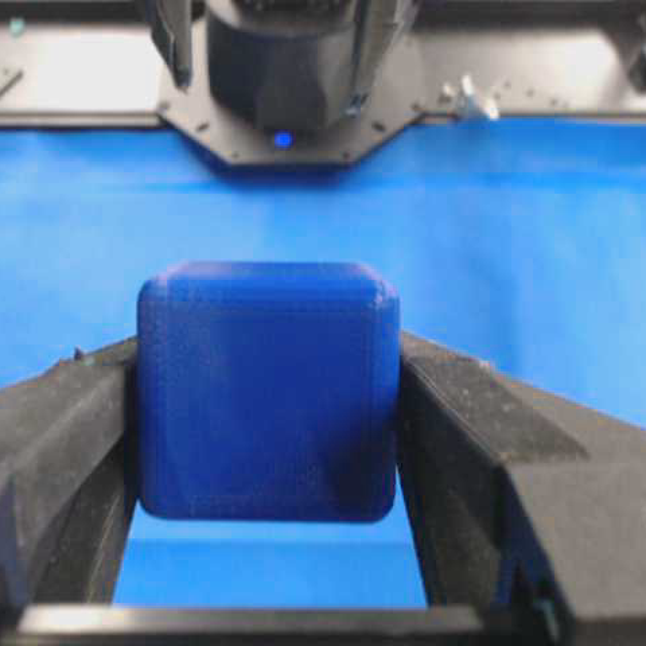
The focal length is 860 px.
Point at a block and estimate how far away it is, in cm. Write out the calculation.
Position in the image: (268, 390)
Endpoints: (134, 389), (398, 394)
Span in pixels = √((398 - 134)² + (394 - 389)²) = 264 px
Physical span ≈ 4.2 cm
Depth = focal length · physical span / span in pixels = 860 · 4.2 / 264 = 13.7 cm
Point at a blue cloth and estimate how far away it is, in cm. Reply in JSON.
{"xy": [544, 257], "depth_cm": 57.3}
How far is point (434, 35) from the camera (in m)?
0.727
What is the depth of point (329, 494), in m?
0.135
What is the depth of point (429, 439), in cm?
12.8
